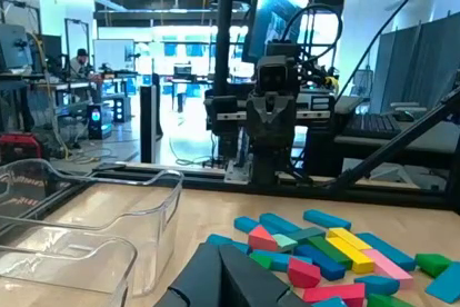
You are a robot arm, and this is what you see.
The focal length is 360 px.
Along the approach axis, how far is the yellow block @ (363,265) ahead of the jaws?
29.8 cm
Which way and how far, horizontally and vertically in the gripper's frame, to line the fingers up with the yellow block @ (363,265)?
21.7 cm to the right and 16.8 cm down
